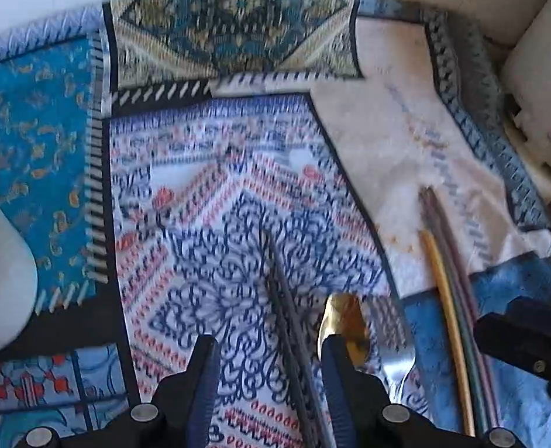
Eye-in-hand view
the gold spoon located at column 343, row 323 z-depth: 7.7 inches
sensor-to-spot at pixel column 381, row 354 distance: 8.1 inches
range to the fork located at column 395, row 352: 8.1 inches
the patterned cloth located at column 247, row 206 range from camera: 9.4 inches
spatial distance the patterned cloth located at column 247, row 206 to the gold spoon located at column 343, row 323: 3.9 inches
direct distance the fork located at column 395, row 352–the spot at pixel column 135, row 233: 7.1 inches
